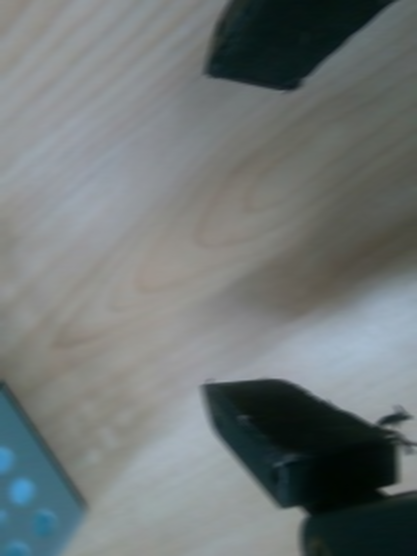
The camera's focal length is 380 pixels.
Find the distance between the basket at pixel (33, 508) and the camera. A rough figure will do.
about 15 centimetres
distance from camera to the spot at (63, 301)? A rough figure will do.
about 15 centimetres
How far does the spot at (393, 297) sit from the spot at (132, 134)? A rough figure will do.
about 11 centimetres
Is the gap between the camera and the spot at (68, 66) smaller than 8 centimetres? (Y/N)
N
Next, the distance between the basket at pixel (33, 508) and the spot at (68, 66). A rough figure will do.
about 17 centimetres
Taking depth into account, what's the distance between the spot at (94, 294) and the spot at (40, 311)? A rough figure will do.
about 3 centimetres
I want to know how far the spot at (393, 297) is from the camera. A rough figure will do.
about 12 centimetres
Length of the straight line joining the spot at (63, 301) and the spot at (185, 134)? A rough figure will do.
about 8 centimetres
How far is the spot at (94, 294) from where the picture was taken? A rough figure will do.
about 15 centimetres
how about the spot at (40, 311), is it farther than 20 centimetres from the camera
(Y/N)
N
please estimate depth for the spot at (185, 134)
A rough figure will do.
about 13 centimetres
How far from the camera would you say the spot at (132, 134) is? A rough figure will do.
about 14 centimetres
